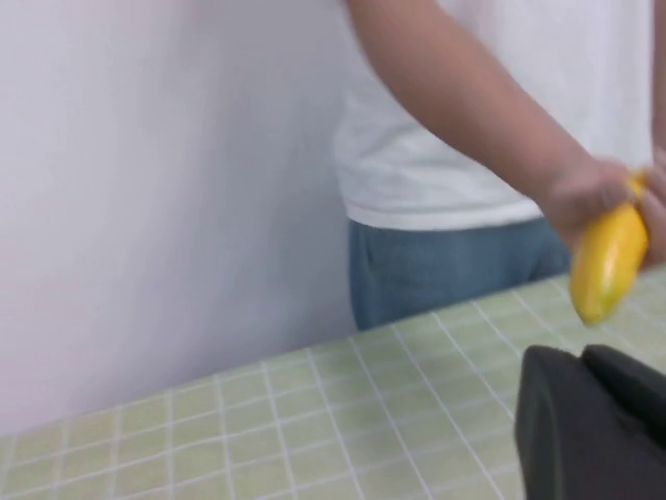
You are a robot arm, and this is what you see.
Tell me if pixel [230, 44] is nearer to the camera than 200 cm. (yes/no)
Yes
Find the distance between pixel [134, 234] and the camera. Measure in centimetres.
Its depth is about 80.3 cm.
Which is closer to the camera if you compare pixel [72, 294] and pixel [418, 403]?
Pixel [418, 403] is nearer the lens.
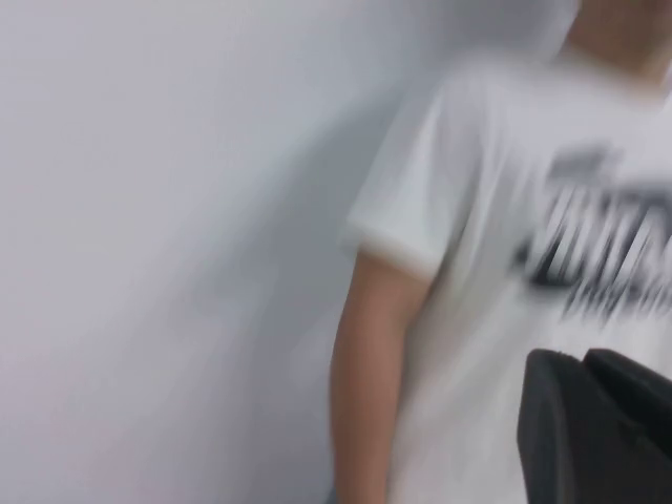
Tell me if pixel [203, 92] is nearer to the camera than 30 cm. (yes/no)
No
Find the distance between pixel [89, 456] and the camera. Measure in centimetres.
Its depth is about 72.9 cm.
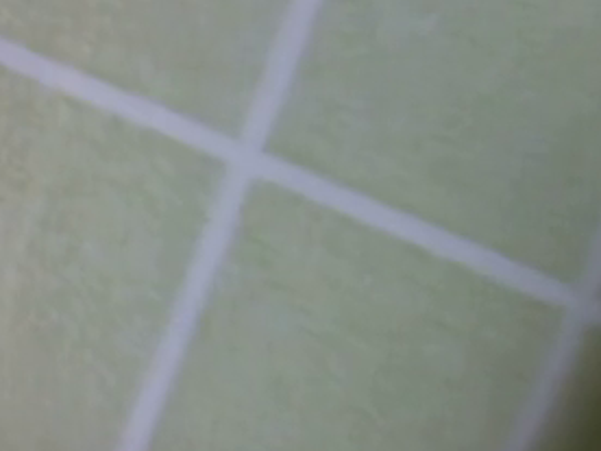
Tell me if pixel [473, 247] is nearer to the camera than 10 cm. (yes/no)
No
Find the distance between pixel [584, 266] and the camera. Measure in centimetres.
Its depth is about 14.6 cm.
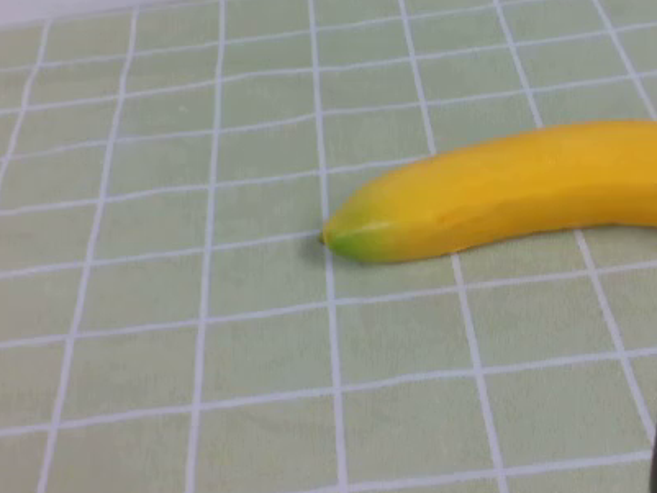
Tell me if pixel [38, 261] is nearer to the camera than 20 cm. (yes/no)
No
Find the distance between pixel [131, 20] and the camera. Measure in centimetres.
Its depth is about 57.7 cm.
